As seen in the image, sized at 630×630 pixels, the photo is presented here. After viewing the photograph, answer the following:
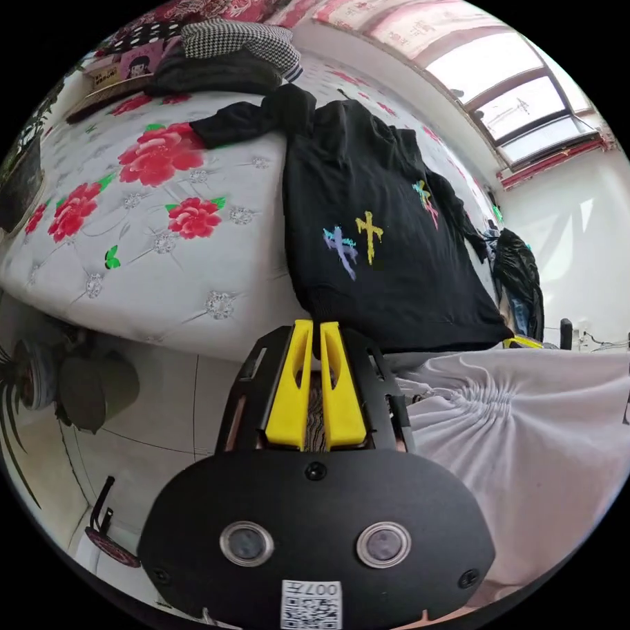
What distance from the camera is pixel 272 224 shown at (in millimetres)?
293

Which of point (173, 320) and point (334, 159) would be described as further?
point (334, 159)

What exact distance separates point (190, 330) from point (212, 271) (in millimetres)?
84

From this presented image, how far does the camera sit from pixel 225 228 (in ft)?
0.850

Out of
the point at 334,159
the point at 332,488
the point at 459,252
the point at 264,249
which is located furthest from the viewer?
the point at 459,252

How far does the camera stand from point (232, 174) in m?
0.278

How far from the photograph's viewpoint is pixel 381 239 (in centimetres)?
36.4

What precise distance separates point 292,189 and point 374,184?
0.739ft

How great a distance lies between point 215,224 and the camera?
25.4 cm

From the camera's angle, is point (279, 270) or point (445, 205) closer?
point (279, 270)

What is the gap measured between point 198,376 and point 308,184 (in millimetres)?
993

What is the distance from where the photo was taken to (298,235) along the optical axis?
0.933 feet

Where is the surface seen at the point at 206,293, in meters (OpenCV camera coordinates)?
(-0.143, -0.029, 0.234)

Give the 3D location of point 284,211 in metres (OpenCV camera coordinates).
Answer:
(-0.051, -0.174, 0.299)

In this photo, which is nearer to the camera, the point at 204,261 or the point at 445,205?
the point at 204,261

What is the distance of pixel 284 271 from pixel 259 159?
25.1 centimetres

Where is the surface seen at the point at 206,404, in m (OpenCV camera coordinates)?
(-0.574, 0.464, 0.867)

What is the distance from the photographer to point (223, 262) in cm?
24.9

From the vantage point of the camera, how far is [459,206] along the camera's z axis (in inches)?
21.40

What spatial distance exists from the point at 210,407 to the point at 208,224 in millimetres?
962

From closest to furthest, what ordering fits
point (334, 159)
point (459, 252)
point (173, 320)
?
point (173, 320) → point (334, 159) → point (459, 252)

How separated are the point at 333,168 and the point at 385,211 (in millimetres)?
152

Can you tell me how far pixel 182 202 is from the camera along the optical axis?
0.237m
